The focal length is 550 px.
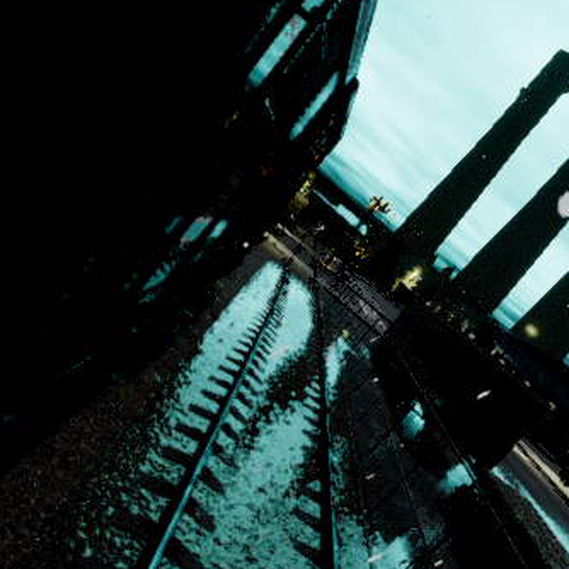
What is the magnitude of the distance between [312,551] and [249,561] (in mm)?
1228

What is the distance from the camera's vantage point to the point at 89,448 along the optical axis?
18.9 ft

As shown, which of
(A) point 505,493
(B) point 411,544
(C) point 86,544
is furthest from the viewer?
(A) point 505,493

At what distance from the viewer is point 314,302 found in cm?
2700

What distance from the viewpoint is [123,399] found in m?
7.08

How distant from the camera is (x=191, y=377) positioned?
9152 mm

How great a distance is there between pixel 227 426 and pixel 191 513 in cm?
238

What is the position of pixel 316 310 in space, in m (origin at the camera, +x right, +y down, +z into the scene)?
(1.49, 1.32, 24.93)

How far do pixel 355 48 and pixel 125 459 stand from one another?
16.0 ft

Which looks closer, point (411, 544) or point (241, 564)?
point (241, 564)

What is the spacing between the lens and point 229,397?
28.6ft

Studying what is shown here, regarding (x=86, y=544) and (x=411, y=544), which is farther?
(x=411, y=544)

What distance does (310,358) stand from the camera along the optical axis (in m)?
16.1

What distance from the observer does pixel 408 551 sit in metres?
9.38

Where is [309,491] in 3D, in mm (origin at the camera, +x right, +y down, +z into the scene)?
(386, 3222, 8114)

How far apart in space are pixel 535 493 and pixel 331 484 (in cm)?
2435

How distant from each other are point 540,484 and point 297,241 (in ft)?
120

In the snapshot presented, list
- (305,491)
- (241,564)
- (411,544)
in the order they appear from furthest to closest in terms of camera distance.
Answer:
(411,544) > (305,491) > (241,564)

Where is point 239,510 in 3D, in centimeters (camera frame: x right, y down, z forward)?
(-55, 278, 645)

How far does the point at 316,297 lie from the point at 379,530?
2016 cm

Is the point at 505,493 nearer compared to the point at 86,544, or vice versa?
the point at 86,544

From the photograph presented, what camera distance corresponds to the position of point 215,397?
8.75m

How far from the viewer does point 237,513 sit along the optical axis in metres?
6.37
